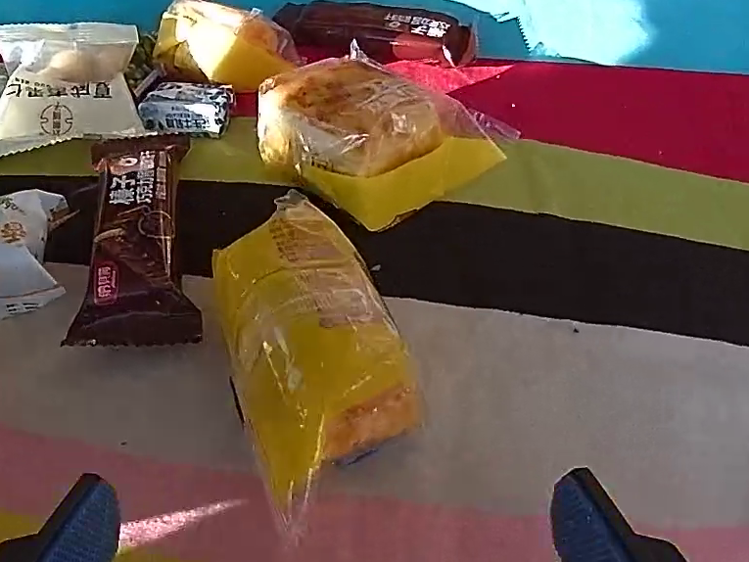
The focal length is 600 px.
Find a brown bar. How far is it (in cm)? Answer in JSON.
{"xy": [135, 246], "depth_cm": 16.4}
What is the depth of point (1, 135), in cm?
18.6
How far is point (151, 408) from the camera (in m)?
0.150
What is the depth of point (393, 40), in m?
0.251
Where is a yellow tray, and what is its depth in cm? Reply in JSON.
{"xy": [354, 124], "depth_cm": 16.7}
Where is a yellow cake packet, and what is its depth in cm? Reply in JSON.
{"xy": [314, 336], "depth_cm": 11.8}
